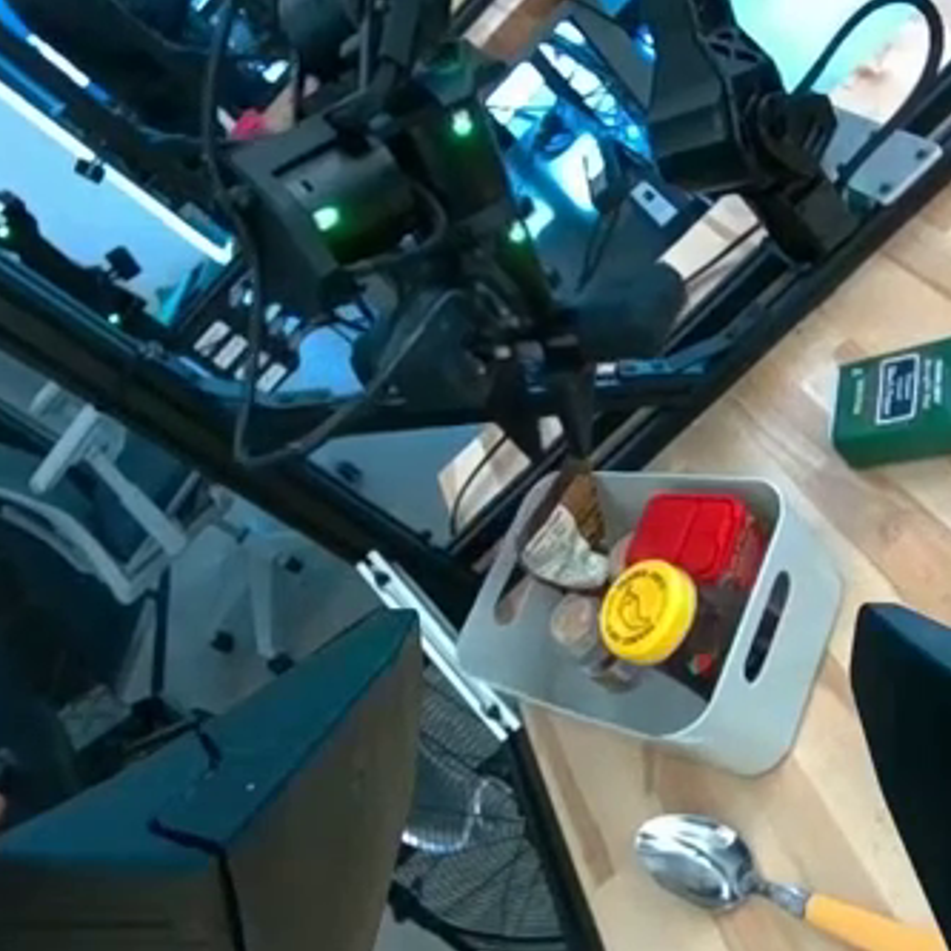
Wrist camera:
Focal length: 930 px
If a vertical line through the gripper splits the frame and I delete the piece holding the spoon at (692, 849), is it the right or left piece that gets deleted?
right
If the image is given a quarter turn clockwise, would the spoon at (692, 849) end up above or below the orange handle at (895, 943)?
above
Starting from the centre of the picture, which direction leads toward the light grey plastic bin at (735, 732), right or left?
right
